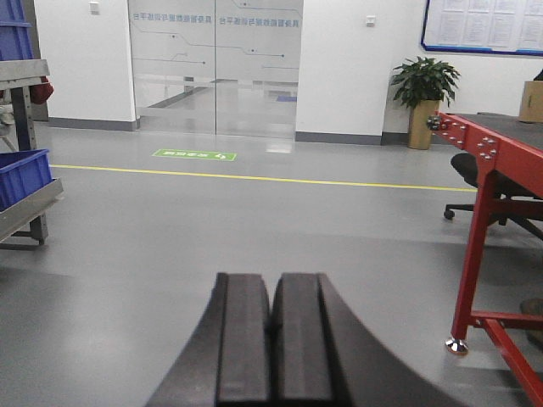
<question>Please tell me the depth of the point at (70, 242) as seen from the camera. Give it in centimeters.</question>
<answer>The camera is 214.8 cm from the point at (70, 242).</answer>
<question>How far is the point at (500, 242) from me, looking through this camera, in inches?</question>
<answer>93.4 in.</answer>
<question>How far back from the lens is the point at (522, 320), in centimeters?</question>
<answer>Maybe 145.5 cm.</answer>
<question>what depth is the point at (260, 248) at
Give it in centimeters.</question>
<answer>218.0 cm or so.</answer>
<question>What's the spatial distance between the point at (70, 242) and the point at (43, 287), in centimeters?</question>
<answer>Best guess: 40.9 cm.</answer>
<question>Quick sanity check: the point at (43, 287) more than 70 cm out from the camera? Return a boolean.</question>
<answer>true</answer>
